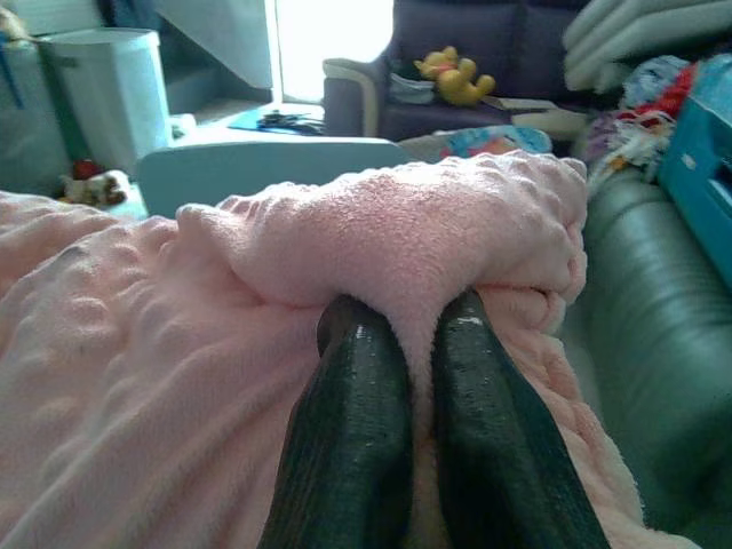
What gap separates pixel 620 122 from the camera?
121.9 centimetres

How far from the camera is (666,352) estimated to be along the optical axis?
684 millimetres

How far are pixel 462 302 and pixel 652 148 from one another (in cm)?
121.6

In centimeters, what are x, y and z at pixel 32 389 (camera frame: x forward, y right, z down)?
(11.1, -8.0, 2.8)

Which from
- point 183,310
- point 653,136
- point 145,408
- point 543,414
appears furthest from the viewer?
point 653,136

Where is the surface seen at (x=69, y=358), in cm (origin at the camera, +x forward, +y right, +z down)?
(11.5, -7.4, 2.2)

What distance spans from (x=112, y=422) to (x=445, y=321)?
0.235ft

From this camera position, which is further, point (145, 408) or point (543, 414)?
point (145, 408)

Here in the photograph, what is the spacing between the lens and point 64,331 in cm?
12.0

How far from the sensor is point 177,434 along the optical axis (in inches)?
3.49

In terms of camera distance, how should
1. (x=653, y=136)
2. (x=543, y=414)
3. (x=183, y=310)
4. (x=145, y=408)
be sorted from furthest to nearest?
(x=653, y=136) > (x=183, y=310) > (x=145, y=408) > (x=543, y=414)

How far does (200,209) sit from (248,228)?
0.034m

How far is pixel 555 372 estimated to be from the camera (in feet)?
0.410

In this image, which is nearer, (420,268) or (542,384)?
(420,268)

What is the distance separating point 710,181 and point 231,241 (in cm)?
94.8

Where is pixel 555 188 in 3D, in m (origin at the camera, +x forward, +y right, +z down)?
(0.152, 0.061, -0.027)

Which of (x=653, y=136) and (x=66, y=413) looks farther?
(x=653, y=136)

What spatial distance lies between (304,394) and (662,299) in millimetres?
846

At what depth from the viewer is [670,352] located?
67.3cm

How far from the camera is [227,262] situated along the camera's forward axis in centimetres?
12.2

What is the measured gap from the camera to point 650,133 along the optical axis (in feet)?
3.685

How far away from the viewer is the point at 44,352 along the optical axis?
11.5 cm

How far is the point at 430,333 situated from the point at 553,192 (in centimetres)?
8.8
